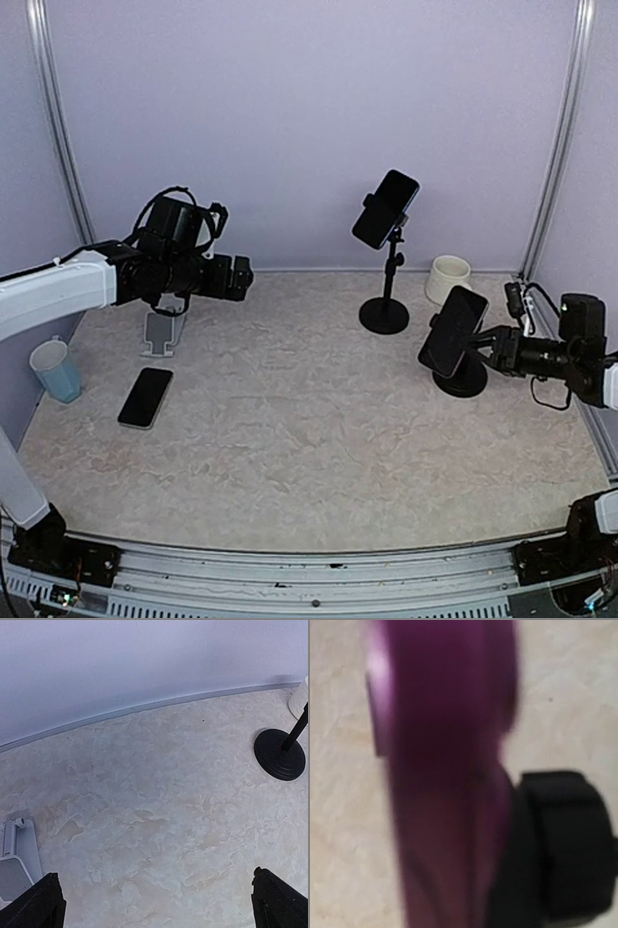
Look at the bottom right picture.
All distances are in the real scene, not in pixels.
point-to-point distance the point at column 535, row 730–the point at column 367, row 748: 5.8 inches
depth reading for the point at column 588, row 650: 13.0 inches
sensor-to-point at column 367, row 748 distance: 16.9 inches
the point at column 553, row 704 distance from viewpoint: 13.0 inches
point-to-point distance the point at column 553, row 704–the point at column 318, row 740: 8.8 inches
depth to the point at column 535, row 730: 13.1 inches
the point at column 315, row 887 depth (from camera): 15.8 inches
larger camera distance the point at column 318, row 740 or the point at column 347, row 899: The point at column 318, row 740
